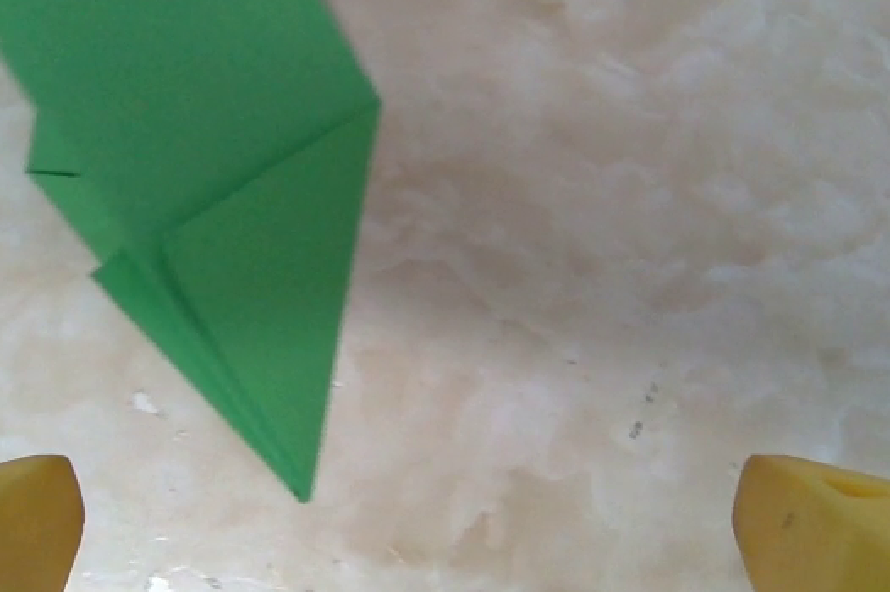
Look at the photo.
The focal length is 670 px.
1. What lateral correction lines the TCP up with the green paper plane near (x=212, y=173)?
2.2 in to the left.
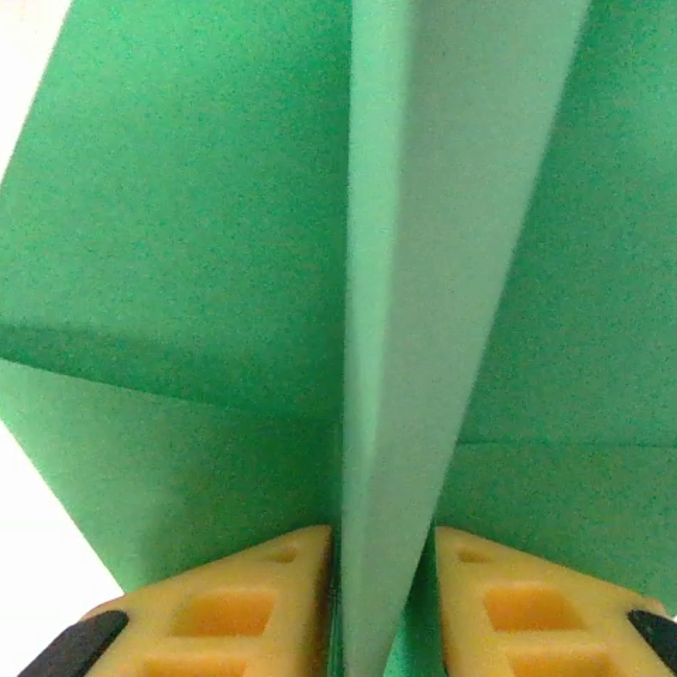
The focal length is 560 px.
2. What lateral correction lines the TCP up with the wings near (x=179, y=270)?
1.1 in to the left.
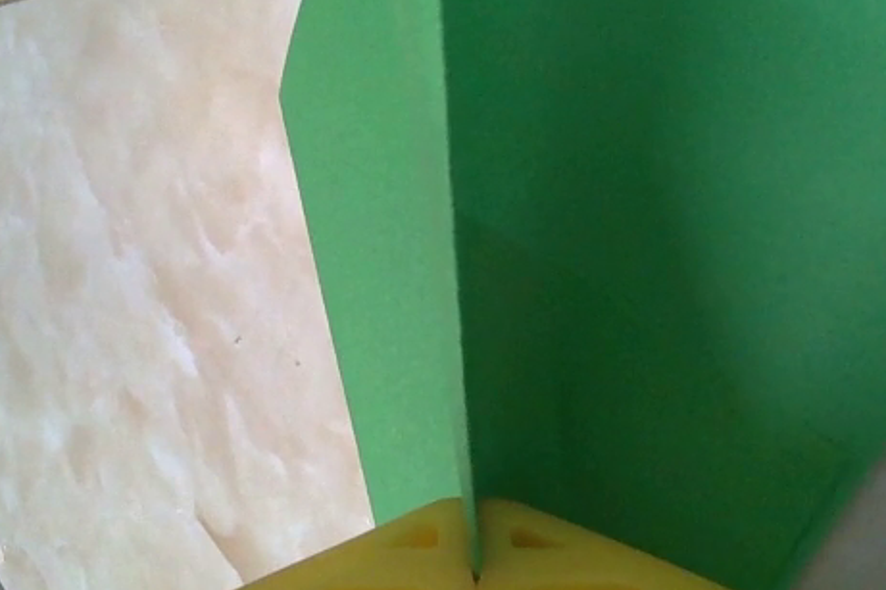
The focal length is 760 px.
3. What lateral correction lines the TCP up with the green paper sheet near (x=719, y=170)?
1.0 in to the right.
